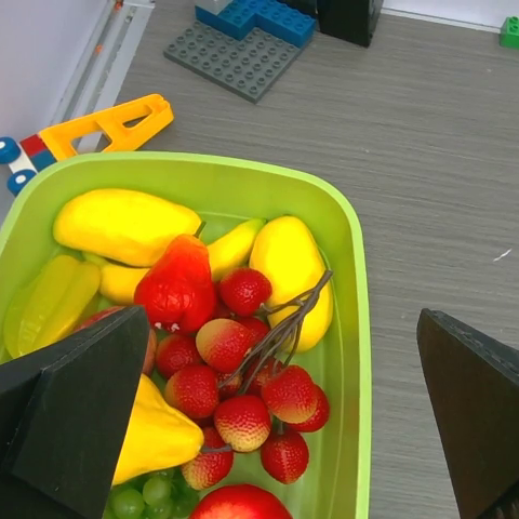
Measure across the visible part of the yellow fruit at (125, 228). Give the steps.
Actual size ~ 6.0 cm
Edge pixels: (116, 260), (136, 191)
Apparent size = sqrt((136 - 116)**2 + (260 - 191)**2) = 72 px
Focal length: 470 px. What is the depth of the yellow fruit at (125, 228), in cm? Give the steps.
Depth = focal length * actual size / apparent size = 470 * 6.0 / 72 = 39.2 cm
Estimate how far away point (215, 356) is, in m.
0.334
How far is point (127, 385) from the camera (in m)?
0.131
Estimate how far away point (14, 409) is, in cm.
7.7
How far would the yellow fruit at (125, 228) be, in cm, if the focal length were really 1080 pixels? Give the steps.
Depth = focal length * actual size / apparent size = 1080 * 6.0 / 72 = 90.0 cm
